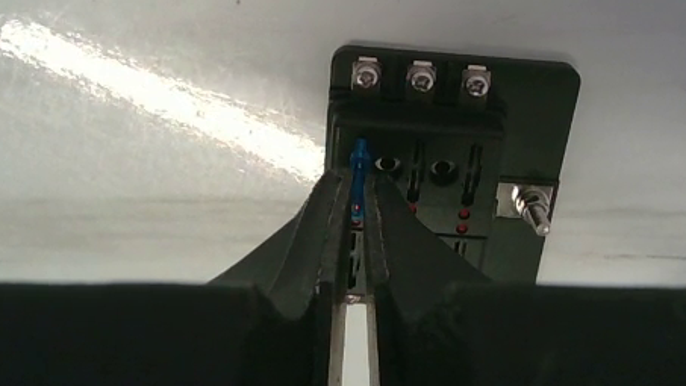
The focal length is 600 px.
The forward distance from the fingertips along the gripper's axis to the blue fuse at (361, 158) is 1 cm.
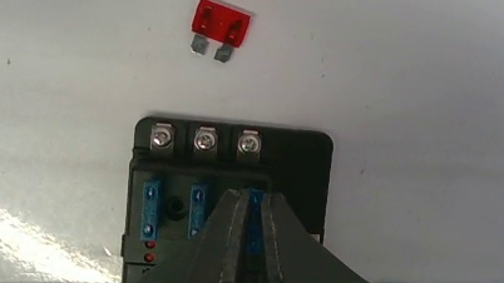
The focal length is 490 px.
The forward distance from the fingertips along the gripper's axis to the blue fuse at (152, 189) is 1 cm.
